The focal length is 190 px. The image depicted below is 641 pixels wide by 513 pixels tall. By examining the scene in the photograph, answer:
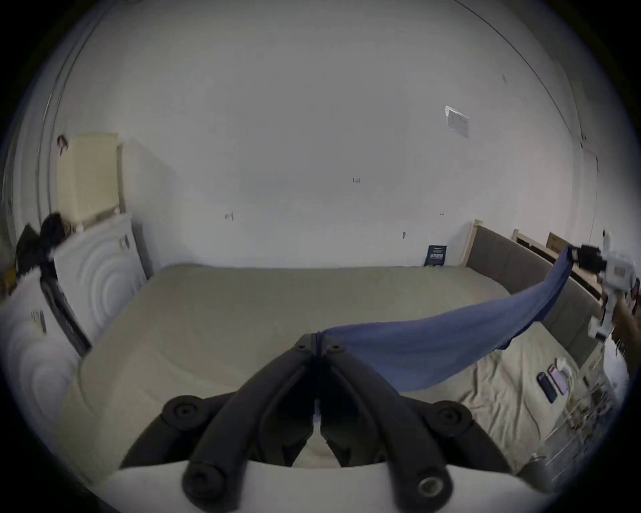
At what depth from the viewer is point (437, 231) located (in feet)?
3.525

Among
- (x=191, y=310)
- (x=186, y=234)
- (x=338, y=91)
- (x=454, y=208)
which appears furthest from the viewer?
(x=454, y=208)

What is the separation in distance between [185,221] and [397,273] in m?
1.213

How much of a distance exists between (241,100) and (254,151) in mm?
285

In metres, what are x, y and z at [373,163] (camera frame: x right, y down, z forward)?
(0.265, -0.477, 0.860)

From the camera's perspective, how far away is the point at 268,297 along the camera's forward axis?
2.398 ft

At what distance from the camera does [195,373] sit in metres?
0.362

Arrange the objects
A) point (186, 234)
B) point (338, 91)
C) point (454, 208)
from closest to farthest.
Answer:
point (338, 91) → point (186, 234) → point (454, 208)

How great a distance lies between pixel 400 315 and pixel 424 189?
740 mm

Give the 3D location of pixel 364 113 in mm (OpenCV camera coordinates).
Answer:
(216, -713, 744)

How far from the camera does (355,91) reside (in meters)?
0.688

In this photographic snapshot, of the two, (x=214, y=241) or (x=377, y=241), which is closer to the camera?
(x=214, y=241)

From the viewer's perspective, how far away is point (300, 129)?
0.751 m

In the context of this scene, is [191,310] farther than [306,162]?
No

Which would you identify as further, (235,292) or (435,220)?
(435,220)

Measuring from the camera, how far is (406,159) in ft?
2.837

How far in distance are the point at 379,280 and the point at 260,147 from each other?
0.868m

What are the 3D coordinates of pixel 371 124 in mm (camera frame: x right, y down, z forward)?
(249, -663, 771)

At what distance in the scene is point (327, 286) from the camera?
33.15 inches

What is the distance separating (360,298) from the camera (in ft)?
2.509

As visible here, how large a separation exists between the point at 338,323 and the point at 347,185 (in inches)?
25.64

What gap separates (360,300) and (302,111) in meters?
0.894

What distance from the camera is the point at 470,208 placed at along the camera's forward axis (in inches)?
40.70
